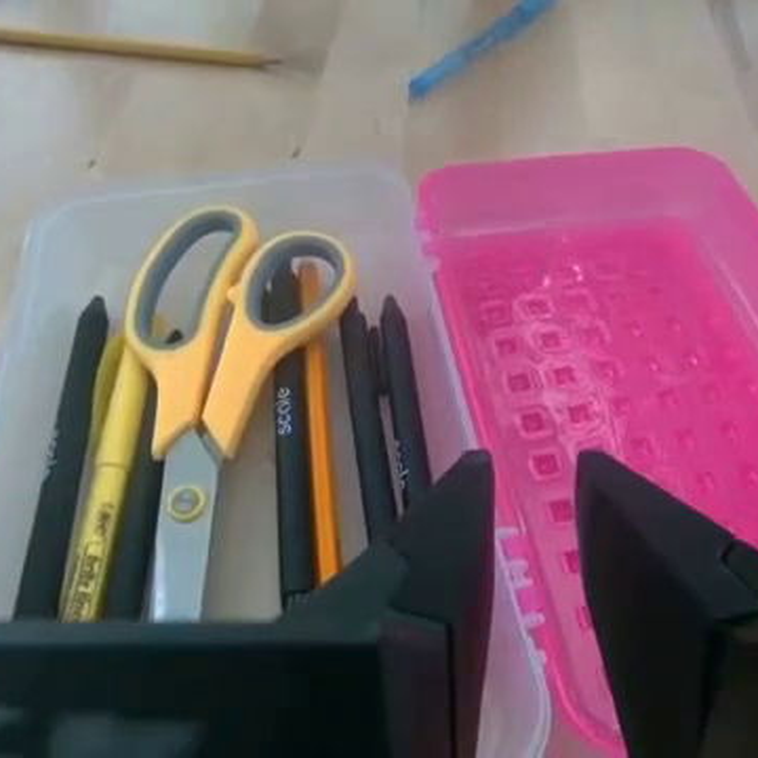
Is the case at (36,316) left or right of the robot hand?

Left

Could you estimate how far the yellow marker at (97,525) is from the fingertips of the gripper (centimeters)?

14.8 cm

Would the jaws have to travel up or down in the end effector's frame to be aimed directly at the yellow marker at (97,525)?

Down

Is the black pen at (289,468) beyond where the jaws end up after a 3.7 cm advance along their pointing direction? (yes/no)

Yes

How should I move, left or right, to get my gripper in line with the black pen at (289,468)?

Left

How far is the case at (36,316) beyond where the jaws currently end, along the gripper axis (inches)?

5.7 in

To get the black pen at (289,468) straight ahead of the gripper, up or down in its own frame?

Down

